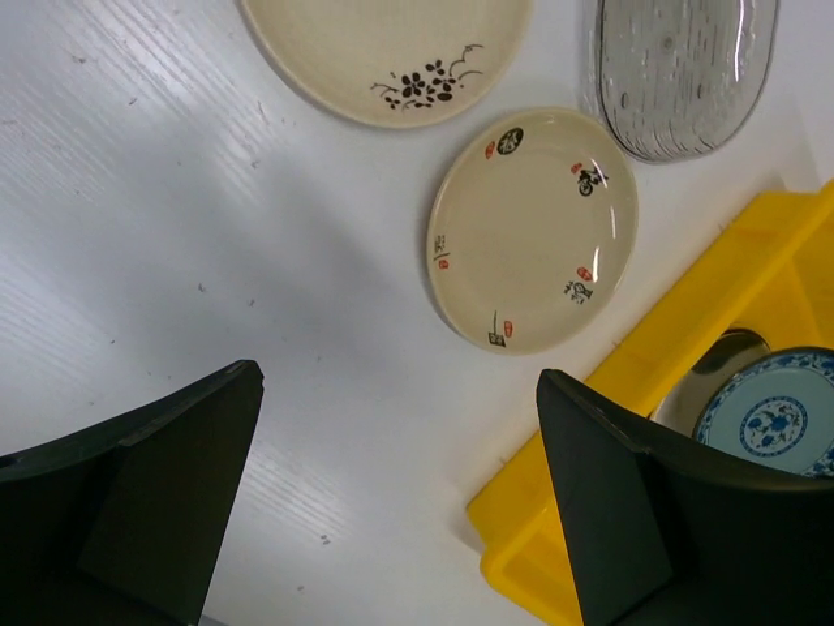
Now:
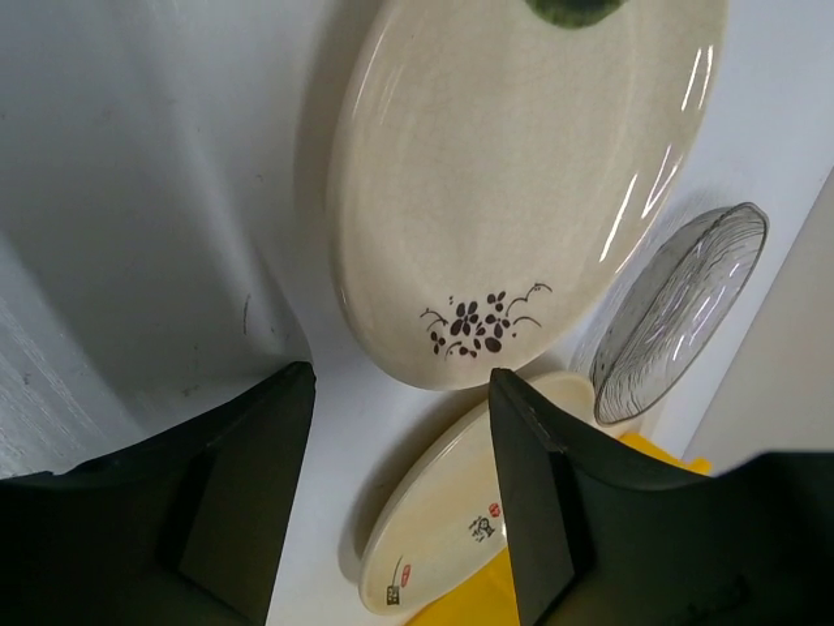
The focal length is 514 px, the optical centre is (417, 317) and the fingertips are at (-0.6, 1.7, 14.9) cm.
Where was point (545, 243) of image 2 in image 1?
[454, 15]
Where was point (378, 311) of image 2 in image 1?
[334, 90]
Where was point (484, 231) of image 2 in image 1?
[392, 22]
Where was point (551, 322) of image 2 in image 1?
[490, 67]
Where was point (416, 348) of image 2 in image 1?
[374, 108]
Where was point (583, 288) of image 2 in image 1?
[507, 34]
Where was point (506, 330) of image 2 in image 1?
[453, 85]
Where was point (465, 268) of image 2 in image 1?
[391, 49]
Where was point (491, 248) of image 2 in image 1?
[407, 30]
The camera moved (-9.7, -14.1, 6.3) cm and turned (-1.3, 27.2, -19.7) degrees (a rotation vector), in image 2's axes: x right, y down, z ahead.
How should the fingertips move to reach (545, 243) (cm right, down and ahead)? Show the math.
In image 1: (454, 15)
Lens distortion: small
Corrected for the turn = (454, 15) rotated by (1.3, -27.2, 19.7) degrees = (315, -22)
Parallax in y = -22 - 243 = -265 px
Pixels from centre = -22 - 317 = -339 px
Depth = (focal length · move down - pixels from centre · move ahead) / parallax = (514 · (-14.1) - (-339) · 6.3) / (-265) = (-7247.4 - (-2135.7)) / (-265) = -5111.7 / (-265) = 19.3 cm
Right of the camera = (x - centre x) · depth / focal length = (545 - 417) · 19.3 / 514 = 4.8 cm
Down from the camera = (y - centre y) · depth / focal length = (243 - 317) · 19.3 / 514 = -2.8 cm
Offset = (right, down, depth) - fingertips = (4.8, -2.8, 19.3) - (-0.6, 1.7, 14.9) = (5.4, -4.5, 4.4) cm
If I closed now, would that point be between the fingertips? no
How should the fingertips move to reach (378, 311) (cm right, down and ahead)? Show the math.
In image 1: (334, 90)
Lens distortion: small
Corrected for the turn = (334, 90) rotated by (1.3, -27.2, 19.7) degrees = (153, -30)
Parallax in y = -30 - 311 = -341 px
Pixels from centre = -30 - 317 = -347 px
Depth = (focal length · move down - pixels from centre · move ahead) / parallax = (514 · (-14.1) - (-347) · 6.3) / (-341) = (-7247.4 - (-2186.1)) / (-341) = -5061.3 / (-341) = 14.8 cm
Right of the camera = (x - centre x) · depth / focal length = (378 - 417) · 14.8 / 514 = -1.1 cm
Down from the camera = (y - centre y) · depth / focal length = (311 - 317) · 14.8 / 514 = -0.2 cm
Offset = (right, down, depth) - fingertips = (-1.1, -0.2, 14.8) - (-0.6, 1.7, 14.9) = (-0.5, -1.9, -0.1) cm
If I closed now, would that point be between the fingertips? maybe
